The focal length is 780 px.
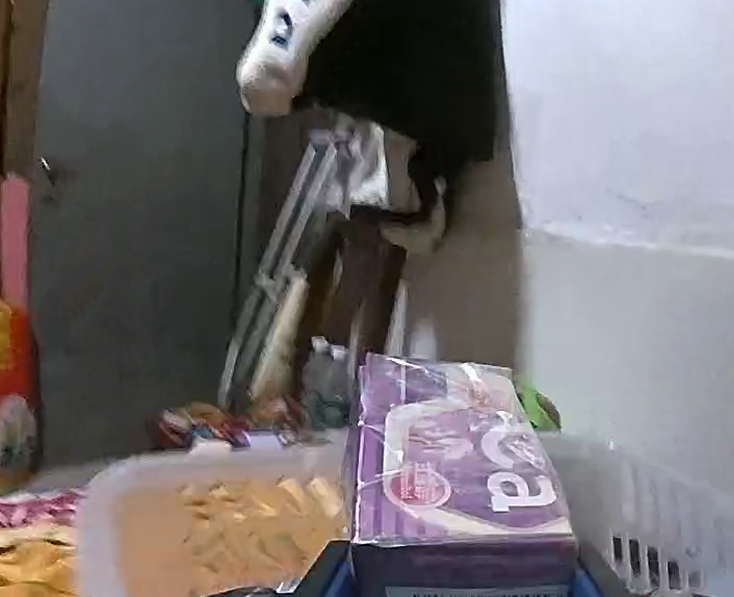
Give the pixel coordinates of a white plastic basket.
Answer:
(678, 531)

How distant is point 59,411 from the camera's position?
2.474 meters

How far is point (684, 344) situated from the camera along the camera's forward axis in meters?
1.003

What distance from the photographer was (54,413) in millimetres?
2466

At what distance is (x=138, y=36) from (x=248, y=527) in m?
2.442

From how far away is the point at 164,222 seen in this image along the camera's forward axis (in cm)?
262.6

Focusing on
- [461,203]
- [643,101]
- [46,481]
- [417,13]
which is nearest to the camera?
[643,101]

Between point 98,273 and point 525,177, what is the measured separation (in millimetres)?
1683

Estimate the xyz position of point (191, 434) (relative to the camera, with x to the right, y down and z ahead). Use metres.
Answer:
(-0.381, 0.285, 1.624)

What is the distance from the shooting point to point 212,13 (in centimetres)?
257.8

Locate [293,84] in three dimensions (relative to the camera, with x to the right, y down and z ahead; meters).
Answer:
(-0.118, -0.333, 1.174)

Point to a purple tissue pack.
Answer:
(460, 490)

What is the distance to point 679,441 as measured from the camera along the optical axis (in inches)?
39.50

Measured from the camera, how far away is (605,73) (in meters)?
1.151

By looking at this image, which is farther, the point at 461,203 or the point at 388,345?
the point at 388,345

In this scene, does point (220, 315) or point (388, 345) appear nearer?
point (388, 345)

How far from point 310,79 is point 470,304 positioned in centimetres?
54.0

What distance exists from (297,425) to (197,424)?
0.228 meters

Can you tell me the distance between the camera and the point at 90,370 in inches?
99.63
